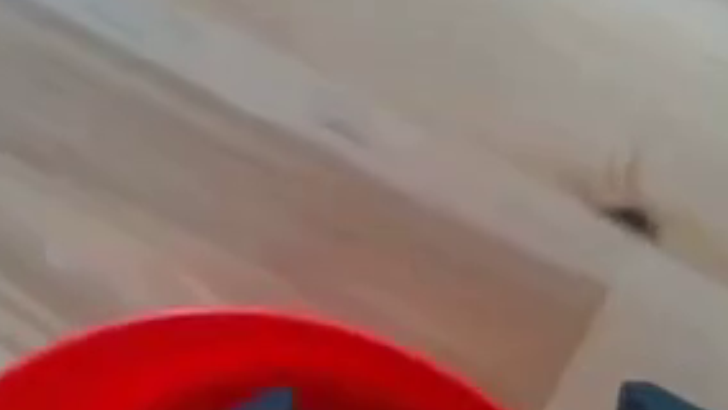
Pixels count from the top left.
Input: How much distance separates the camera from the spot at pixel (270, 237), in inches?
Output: Maybe 7 inches.
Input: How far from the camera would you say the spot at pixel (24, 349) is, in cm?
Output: 17 centimetres from the camera.
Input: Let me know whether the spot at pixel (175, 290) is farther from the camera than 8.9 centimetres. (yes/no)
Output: yes
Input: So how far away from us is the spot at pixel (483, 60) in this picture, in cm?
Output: 16 centimetres, roughly.
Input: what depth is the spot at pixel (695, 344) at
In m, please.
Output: The camera is 0.16 metres from the spot at pixel (695, 344).
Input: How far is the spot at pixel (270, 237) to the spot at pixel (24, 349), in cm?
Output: About 5 centimetres, straight-line.
